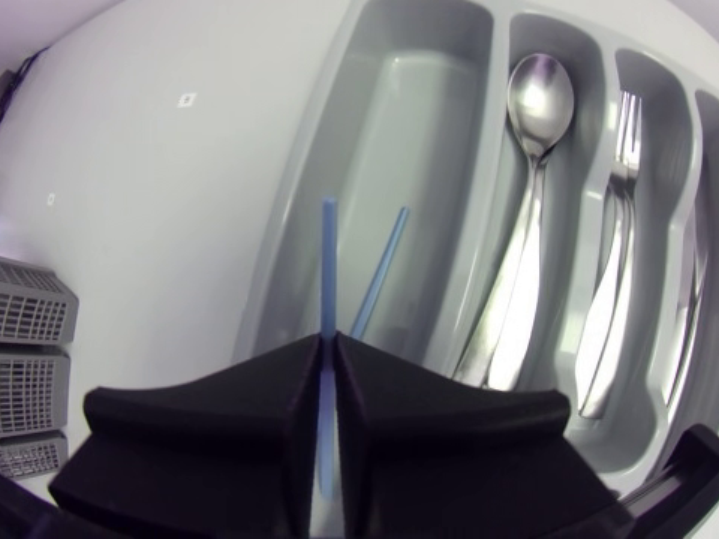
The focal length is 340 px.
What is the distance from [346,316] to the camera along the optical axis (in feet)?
0.621

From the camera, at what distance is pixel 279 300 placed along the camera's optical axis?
0.523ft

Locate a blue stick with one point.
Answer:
[330, 270]

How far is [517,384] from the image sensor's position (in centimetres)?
16.4

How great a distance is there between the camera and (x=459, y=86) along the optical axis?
0.192 metres

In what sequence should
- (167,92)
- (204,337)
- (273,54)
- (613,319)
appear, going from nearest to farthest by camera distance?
(613,319) < (204,337) < (273,54) < (167,92)

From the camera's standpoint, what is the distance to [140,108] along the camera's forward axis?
0.851 ft

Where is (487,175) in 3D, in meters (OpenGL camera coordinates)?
(0.054, 0.038, -0.131)

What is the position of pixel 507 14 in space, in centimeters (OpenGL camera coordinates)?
(8.4, 13.7, -13.4)

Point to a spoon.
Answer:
(537, 98)

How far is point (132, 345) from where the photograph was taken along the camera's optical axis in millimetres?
220

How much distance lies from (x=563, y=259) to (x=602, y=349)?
5.9 centimetres

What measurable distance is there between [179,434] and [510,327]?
16.8cm

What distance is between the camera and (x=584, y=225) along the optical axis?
147 mm

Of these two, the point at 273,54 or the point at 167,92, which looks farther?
the point at 167,92

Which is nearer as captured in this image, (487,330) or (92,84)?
(487,330)

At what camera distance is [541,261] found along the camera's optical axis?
170 millimetres

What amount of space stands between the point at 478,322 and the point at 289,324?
100mm

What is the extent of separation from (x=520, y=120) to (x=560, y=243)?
73 millimetres
